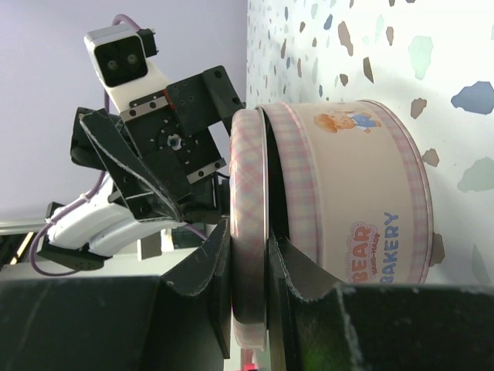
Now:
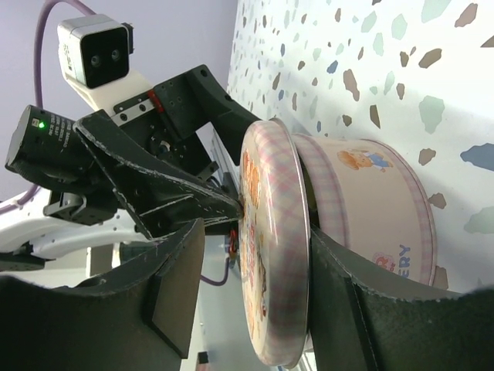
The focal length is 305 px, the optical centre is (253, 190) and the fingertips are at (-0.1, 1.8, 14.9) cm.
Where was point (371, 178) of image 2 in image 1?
[351, 141]
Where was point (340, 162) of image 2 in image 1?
[316, 126]
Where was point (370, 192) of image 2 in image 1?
[349, 156]
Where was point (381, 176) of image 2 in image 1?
[364, 138]
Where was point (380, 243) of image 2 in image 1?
[359, 212]
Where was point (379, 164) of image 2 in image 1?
[364, 124]
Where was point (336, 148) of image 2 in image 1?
[315, 112]
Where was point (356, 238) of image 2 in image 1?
[327, 207]
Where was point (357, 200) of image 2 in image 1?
[332, 168]
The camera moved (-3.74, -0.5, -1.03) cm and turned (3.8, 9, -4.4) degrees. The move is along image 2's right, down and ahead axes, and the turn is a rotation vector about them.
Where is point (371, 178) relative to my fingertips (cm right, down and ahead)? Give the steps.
Same point in image 1: (351, 141)
Lens distortion: small
Without the rotation = (351, 141) rotated by (-3.8, -9, 4.4) degrees = (302, 169)
Disparity in x = 302 - 371 = -69 px
Pixels from centre = 302 - 253 = 49 px
Depth = (focal length × move right - pixels from centre × move ahead) / disparity = (305 × (-3.74) - 49 × (-1.03)) / (-69) = (-1140.7 - (-50.47)) / (-69) = -1090.23 / (-69) = 15.8 cm
Right of the camera = (x - centre x) × depth / focal length = (371 - 253) × 15.8 / 305 = 6.1 cm
Down from the camera = (y - centre y) × depth / focal length = (178 - 190) × 15.8 / 305 = -0.6 cm
Offset = (right, down, depth) - fingertips = (6.1, -0.6, 15.8) - (-0.1, 1.8, 14.9) = (6.2, -2.4, 0.9) cm
Is that point where the fingertips would close? no
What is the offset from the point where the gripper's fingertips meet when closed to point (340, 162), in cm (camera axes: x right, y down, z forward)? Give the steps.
Same point in image 1: (316, 126)
Lens distortion: small
Without the rotation = (316, 126) rotated by (-3.8, -9, 4.4) degrees = (271, 151)
Disparity in x = 271 - 340 = -69 px
Pixels from centre = 271 - 253 = 18 px
Depth = (focal length × move right - pixels from centre × move ahead) / disparity = (305 × (-3.74) - 18 × (-1.03)) / (-69) = (-1140.7 - (-18.54)) / (-69) = -1122.16 / (-69) = 16.3 cm
Right of the camera = (x - centre x) × depth / focal length = (340 - 253) × 16.3 / 305 = 4.6 cm
Down from the camera = (y - centre y) × depth / focal length = (162 - 190) × 16.3 / 305 = -1.5 cm
Offset = (right, down, depth) - fingertips = (4.6, -1.5, 16.3) - (-0.1, 1.8, 14.9) = (4.7, -3.3, 1.4) cm
Is that point where the fingertips would close? no
